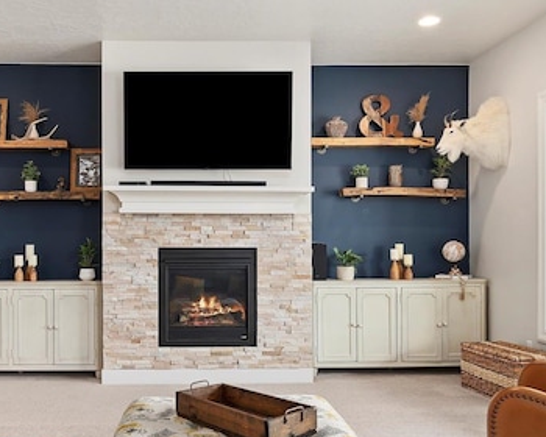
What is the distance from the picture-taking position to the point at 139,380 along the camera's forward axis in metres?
4.54

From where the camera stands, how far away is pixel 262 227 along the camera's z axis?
4.79 metres

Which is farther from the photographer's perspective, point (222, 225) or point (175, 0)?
point (222, 225)

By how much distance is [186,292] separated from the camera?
4731 millimetres

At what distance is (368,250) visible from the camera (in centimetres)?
550

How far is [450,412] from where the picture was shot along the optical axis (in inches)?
153

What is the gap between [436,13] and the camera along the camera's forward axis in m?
4.35

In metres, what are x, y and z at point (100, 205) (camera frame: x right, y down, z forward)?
(-1.59, -0.12, 5.23)

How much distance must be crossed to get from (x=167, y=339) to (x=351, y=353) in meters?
1.55

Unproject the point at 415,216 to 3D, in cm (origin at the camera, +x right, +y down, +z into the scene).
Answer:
(129, -1, 554)

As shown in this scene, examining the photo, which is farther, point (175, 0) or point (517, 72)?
point (517, 72)

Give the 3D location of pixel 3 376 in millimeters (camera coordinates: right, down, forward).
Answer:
(-2262, 1332, 4613)

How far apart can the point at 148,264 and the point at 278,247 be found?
3.51ft

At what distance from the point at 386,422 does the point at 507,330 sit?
1723 millimetres

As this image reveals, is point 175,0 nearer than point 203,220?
Yes

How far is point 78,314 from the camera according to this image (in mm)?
4698

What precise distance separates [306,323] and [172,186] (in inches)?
61.4

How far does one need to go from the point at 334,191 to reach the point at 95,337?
8.24ft

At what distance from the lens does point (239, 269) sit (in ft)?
15.7

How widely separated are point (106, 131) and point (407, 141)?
2601 millimetres

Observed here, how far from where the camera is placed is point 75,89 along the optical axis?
521 centimetres
